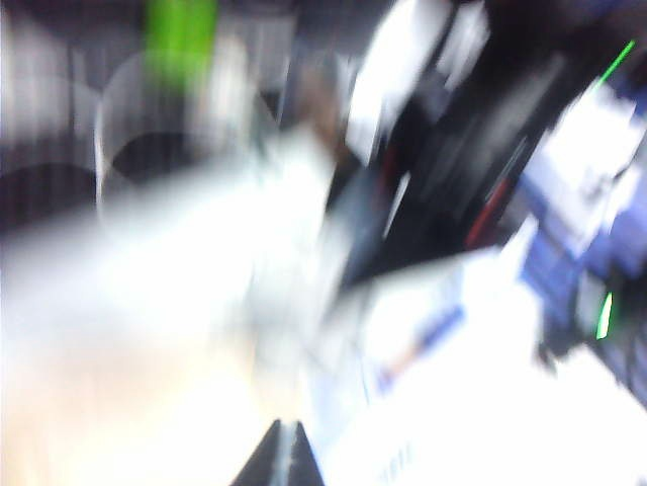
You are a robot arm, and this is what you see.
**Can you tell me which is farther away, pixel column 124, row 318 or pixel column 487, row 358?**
Pixel column 487, row 358

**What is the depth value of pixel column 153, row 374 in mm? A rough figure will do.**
Approximately 351 millimetres

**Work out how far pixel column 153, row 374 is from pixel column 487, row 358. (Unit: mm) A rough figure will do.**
Approximately 349 millimetres

